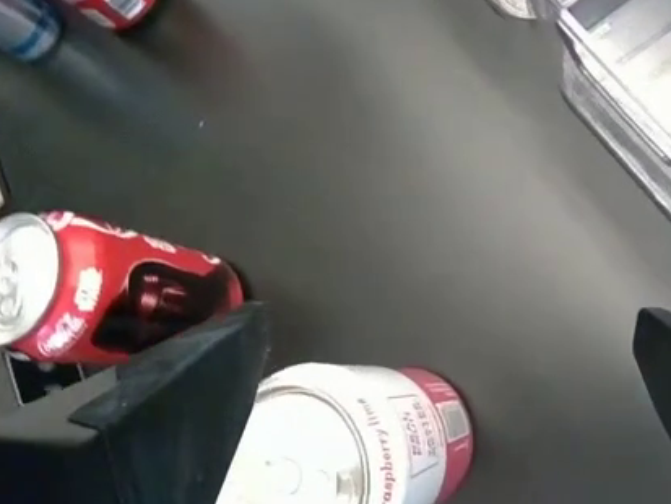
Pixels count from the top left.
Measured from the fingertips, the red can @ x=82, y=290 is 17.9 cm away.
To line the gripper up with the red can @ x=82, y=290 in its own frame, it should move 14.3 cm to the left and 4.3 cm down.
